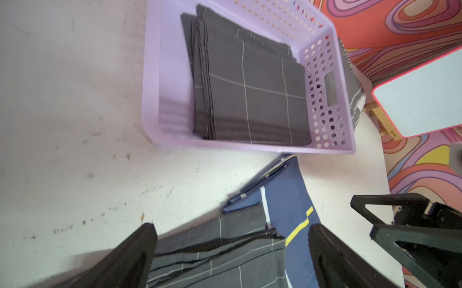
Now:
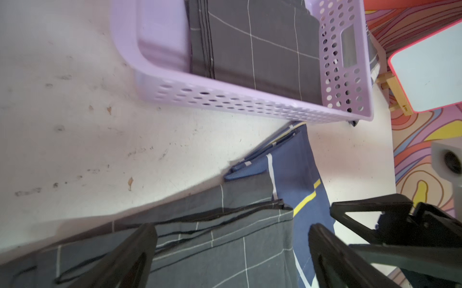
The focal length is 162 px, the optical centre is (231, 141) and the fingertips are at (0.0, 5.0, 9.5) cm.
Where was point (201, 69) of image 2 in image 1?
[203, 118]
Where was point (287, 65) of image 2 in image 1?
[277, 107]
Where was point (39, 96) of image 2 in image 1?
[76, 151]
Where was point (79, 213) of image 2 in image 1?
[100, 246]
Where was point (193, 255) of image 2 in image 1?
[194, 283]
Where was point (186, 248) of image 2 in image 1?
[188, 277]
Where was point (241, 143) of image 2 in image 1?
[237, 177]
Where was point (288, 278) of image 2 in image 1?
out of view
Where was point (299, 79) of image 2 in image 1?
[288, 117]
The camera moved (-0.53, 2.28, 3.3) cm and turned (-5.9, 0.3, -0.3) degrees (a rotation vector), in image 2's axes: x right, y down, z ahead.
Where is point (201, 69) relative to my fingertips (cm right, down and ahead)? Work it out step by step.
Same point in image 1: (203, 118)
Lens distortion: small
Without the rotation = (203, 118) rotated by (5.9, -0.3, 0.3) degrees = (202, 100)
Disparity in y = 100 - 69 = 31 px
Pixels from centre = 100 - 141 = -41 px
Depth = (focal length * move down - pixels from centre * move ahead) / disparity = (162 * 2.28 - (-41) * 3.3) / 31 = (369.36 - (-135.3)) / 31 = 504.66 / 31 = 16.3 cm
Right of the camera ~ -3.0 cm
Down from the camera ~ -6.9 cm
Offset = (right, down, depth) - fingertips = (-3.0, -6.9, 16.3) - (0.0, 5.0, 9.5) = (-3.0, -11.9, 6.8) cm
Is that point where the fingertips would close? no
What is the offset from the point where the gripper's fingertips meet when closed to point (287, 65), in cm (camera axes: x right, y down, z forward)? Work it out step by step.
Same point in image 1: (277, 107)
Lens distortion: small, but non-square pixels can throw off triangulation
Depth ~ 24.8 cm
Right of the camera ~ 8.6 cm
Down from the camera ~ -10.9 cm
Offset = (right, down, depth) - fingertips = (8.6, -10.9, 24.8) - (0.0, 5.0, 9.5) = (8.6, -15.9, 15.3) cm
Is that point where the fingertips would close? no
